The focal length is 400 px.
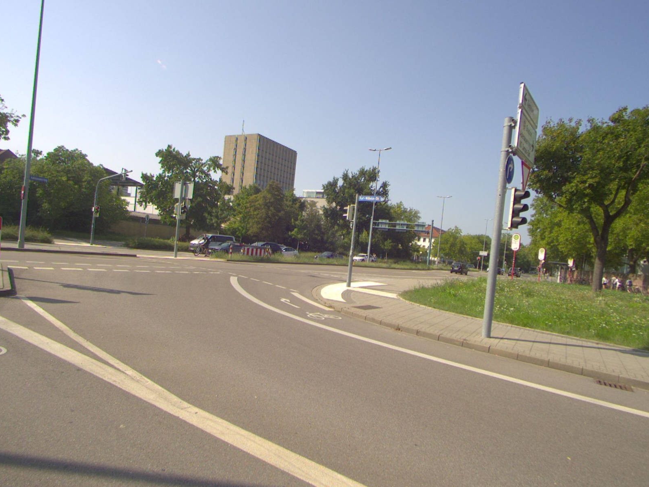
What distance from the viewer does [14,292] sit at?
759cm

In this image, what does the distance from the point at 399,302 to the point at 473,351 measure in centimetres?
511

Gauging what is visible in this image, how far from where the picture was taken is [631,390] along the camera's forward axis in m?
6.34

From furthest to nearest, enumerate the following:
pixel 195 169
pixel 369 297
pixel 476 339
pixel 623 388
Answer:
pixel 195 169 → pixel 369 297 → pixel 476 339 → pixel 623 388

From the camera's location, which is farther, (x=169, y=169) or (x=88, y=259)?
(x=169, y=169)

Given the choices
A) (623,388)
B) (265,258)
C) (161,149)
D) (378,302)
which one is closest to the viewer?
(623,388)

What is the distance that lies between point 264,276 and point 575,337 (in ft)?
34.4

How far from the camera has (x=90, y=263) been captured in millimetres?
14316

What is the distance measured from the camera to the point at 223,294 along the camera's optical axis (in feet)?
36.0

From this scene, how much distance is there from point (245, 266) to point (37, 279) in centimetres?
1271

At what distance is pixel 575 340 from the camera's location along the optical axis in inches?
374

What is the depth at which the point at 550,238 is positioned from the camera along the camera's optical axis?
57.6 m

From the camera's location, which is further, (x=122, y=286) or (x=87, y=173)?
(x=87, y=173)

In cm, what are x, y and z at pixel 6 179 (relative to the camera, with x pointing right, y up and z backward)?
(-2711, 525, -3341)

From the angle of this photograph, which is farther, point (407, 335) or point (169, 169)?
point (169, 169)

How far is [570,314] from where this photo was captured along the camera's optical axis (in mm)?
11621

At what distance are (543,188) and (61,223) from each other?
4087 cm

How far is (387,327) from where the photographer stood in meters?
9.43

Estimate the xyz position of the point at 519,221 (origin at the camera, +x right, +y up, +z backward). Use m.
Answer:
(4.06, 0.43, -8.50)

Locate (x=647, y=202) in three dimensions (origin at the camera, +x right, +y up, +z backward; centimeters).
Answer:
(2978, 361, -3812)

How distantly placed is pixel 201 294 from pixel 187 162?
42.2 m

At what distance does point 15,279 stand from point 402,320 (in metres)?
9.18

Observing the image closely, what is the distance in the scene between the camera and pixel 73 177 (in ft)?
115
